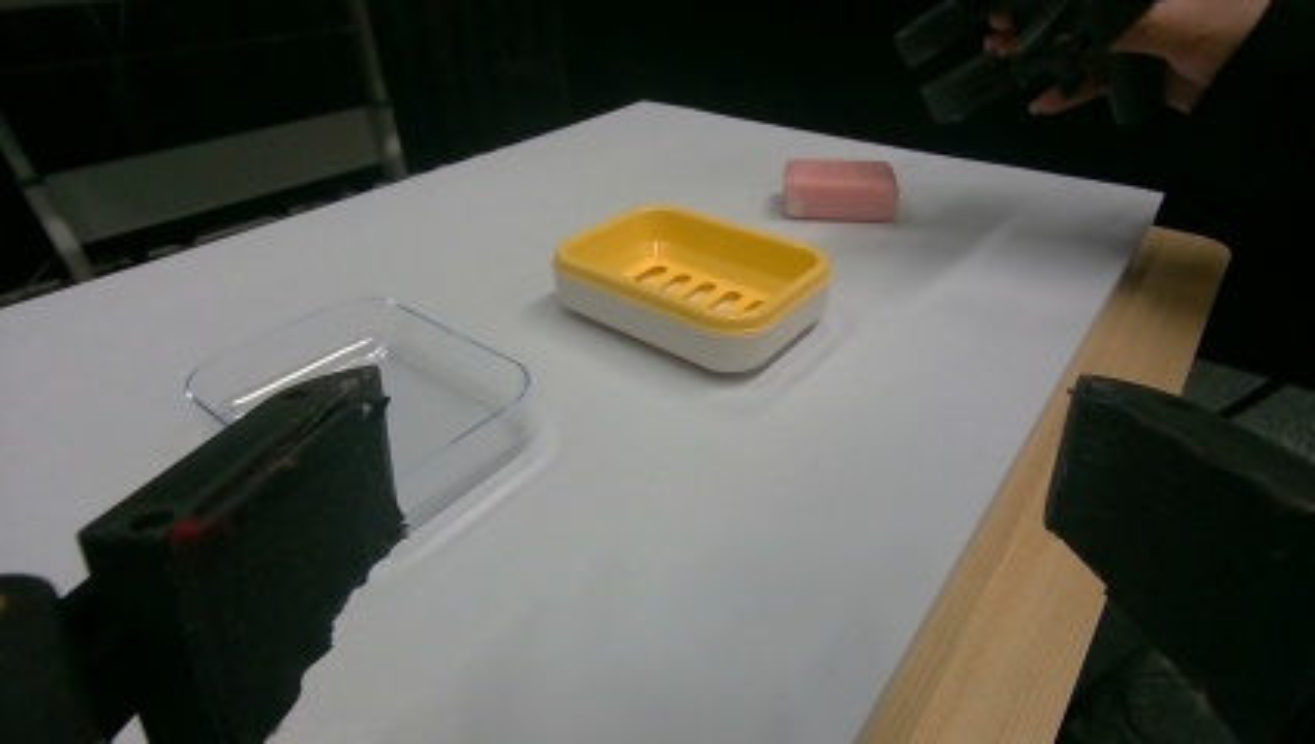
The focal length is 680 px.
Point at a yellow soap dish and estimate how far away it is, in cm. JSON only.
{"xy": [665, 299], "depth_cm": 31.3}
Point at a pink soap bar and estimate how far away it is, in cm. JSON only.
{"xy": [838, 190], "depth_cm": 45.9}
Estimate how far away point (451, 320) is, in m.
0.372
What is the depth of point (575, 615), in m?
0.217
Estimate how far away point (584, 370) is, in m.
0.330
